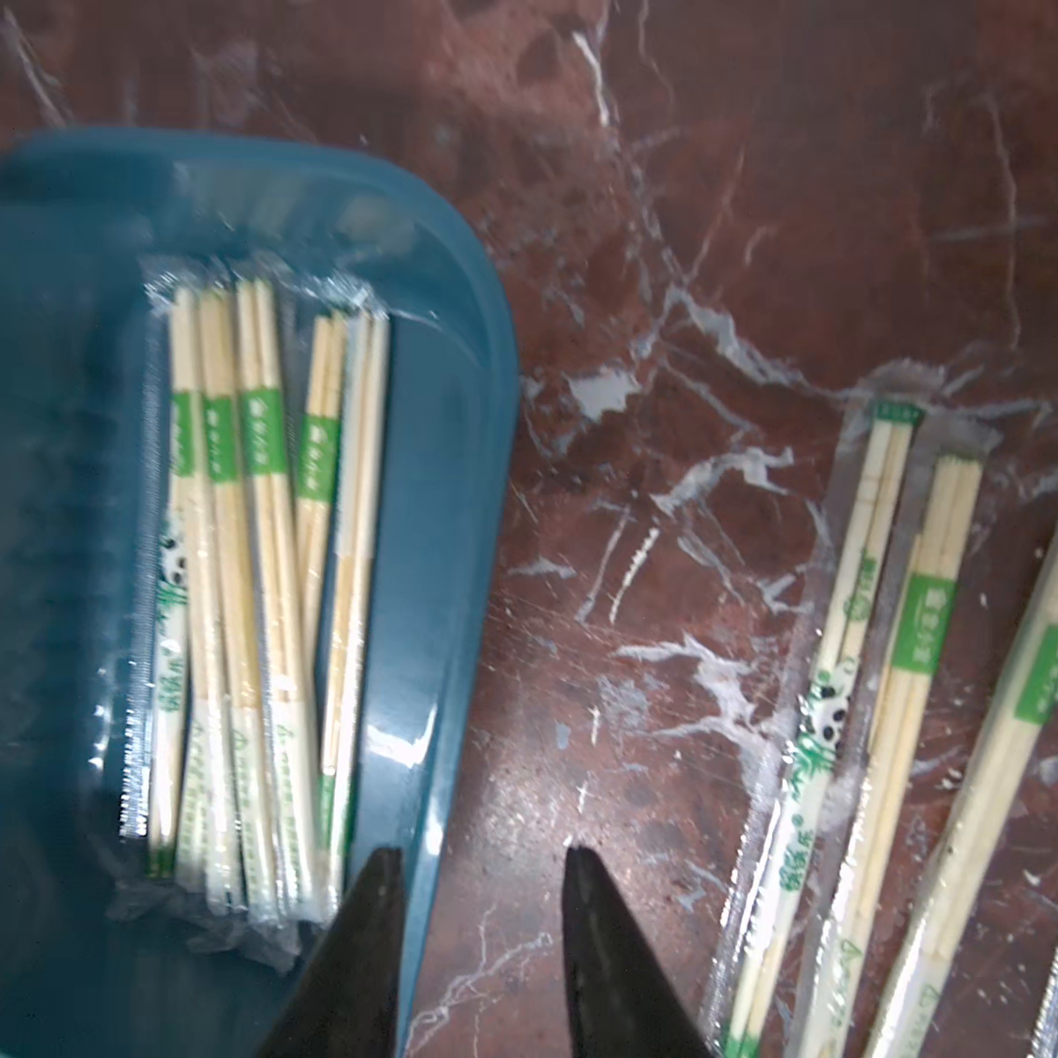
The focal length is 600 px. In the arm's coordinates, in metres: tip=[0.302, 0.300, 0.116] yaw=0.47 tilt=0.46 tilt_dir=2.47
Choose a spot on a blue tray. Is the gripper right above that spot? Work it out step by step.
Blue tray: at (48, 979)
Spot straight below the gripper: (548, 677)
Error right in the picture ≈ -0.159 m
Error up in the picture ≈ -0.093 m
Picture right, in the arm's axes = (cos(yaw), sin(yaw)) = (cos(0.47), sin(0.47)) = (0.892, 0.453)
Picture up, in the arm's axes = (-sin(yaw), cos(yaw)) = (-0.453, 0.892)
Move = error right · picture right + error up · picture up = -0.159 · (0.892, 0.453) + (-0.093) · (-0.453, 0.892) = (-0.100, -0.155) m
New position = tip + move = (0.302, 0.300) + (-0.100, -0.155) = (0.202, 0.145) m
Distance to move = √((-0.100)² + (-0.155)²) = 0.184 m
Lined up (within 0.02 m)? 0.184 ≥ 0.02, so no
